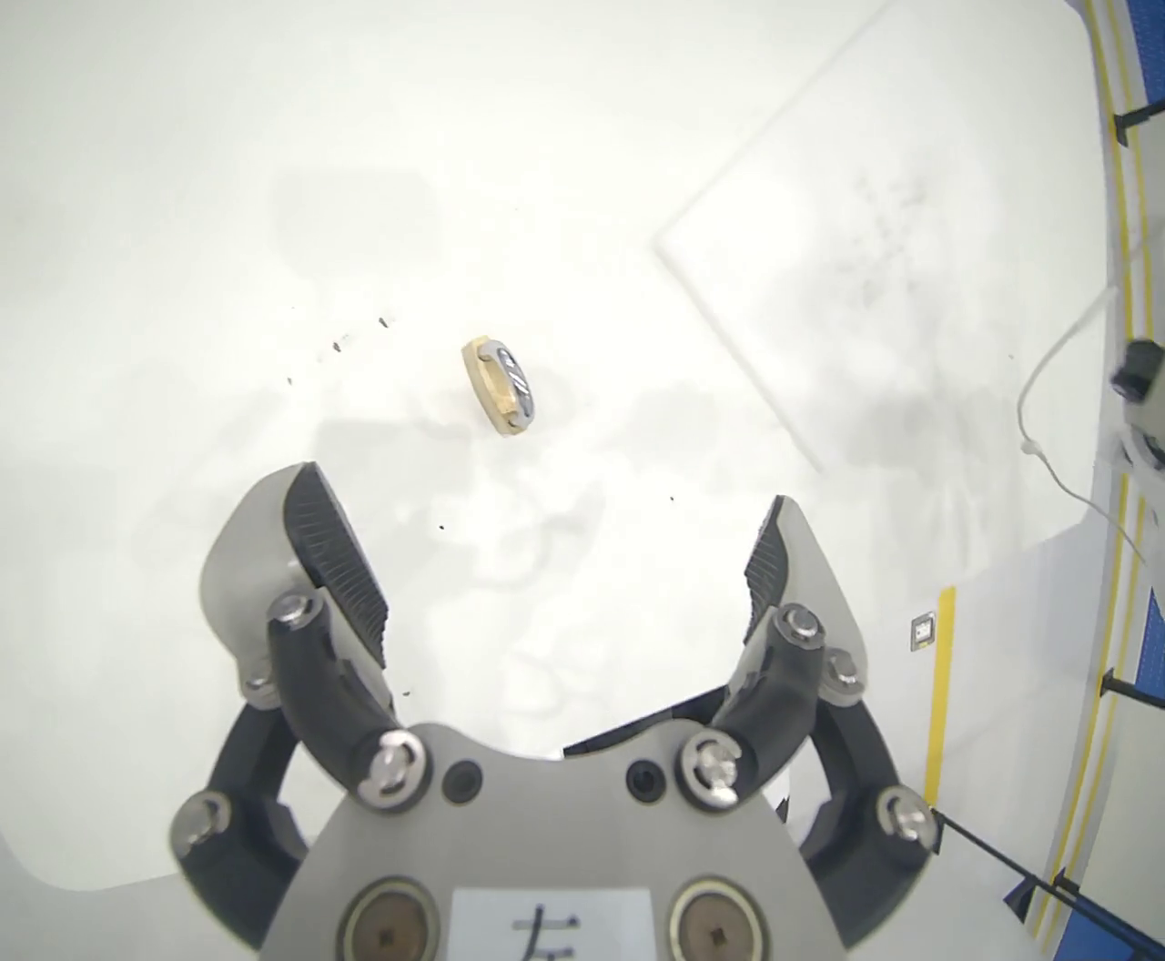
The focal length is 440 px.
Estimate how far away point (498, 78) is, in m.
0.201
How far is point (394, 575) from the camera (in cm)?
22.2
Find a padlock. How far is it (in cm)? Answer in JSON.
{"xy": [501, 387], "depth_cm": 19.7}
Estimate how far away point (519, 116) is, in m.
0.207
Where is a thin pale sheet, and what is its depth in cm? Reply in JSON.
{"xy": [865, 256], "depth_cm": 29.0}
